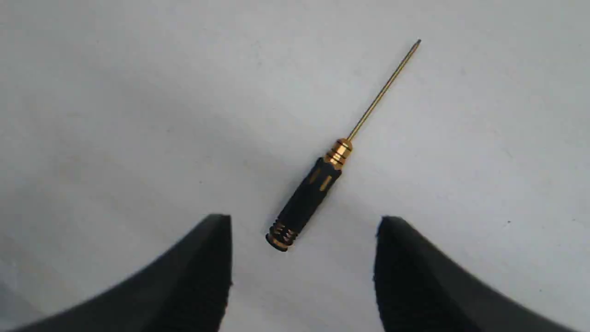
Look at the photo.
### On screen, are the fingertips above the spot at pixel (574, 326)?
yes

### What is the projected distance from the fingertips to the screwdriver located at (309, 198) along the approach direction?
0.141 m

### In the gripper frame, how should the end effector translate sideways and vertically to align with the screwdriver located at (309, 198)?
0.006 m right / 0.058 m down

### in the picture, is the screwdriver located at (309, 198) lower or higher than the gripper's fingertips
higher

